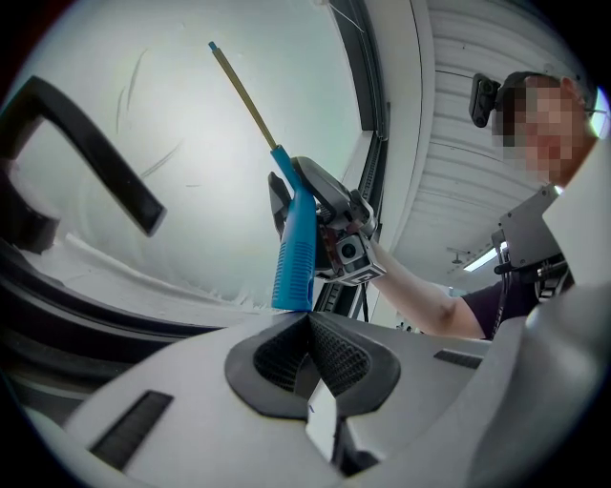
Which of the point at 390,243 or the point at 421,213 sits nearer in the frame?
the point at 421,213

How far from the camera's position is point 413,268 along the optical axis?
3.179 metres

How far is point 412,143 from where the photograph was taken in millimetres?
962

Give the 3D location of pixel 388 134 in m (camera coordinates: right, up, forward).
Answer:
(0.349, 0.451, 0.474)

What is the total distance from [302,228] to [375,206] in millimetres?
346

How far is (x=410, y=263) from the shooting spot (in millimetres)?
3081

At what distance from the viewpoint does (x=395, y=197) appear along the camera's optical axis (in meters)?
1.571

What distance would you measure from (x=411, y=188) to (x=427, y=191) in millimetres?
308

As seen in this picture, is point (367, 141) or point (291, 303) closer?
point (291, 303)

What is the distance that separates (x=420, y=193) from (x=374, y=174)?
178.1 cm

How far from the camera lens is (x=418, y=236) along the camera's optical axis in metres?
2.222

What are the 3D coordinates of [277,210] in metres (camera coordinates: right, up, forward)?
(-0.031, 0.036, 0.159)

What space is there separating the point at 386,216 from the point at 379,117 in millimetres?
1741

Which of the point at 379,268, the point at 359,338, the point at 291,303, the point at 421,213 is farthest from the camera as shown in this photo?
the point at 421,213

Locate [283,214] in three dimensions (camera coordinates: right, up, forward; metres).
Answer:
(-0.025, 0.031, 0.162)

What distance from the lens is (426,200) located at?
1.591 m

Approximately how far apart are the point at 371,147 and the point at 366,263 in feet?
1.699

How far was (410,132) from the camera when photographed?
2.935 ft

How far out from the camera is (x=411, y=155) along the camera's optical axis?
41.86 inches

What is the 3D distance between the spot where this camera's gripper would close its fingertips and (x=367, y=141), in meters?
0.624

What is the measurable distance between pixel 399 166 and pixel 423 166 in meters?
0.279

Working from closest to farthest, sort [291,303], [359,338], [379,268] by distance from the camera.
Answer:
[359,338], [291,303], [379,268]

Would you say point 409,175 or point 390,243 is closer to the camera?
point 409,175

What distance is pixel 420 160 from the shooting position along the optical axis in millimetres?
1116

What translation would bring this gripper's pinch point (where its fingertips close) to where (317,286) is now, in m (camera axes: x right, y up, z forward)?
(0.017, -0.038, 0.175)

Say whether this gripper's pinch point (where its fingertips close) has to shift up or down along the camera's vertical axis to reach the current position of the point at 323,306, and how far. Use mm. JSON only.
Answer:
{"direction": "down", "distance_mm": 75}

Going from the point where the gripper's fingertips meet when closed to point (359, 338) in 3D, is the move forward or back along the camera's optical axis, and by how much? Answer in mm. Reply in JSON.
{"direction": "back", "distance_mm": 45}
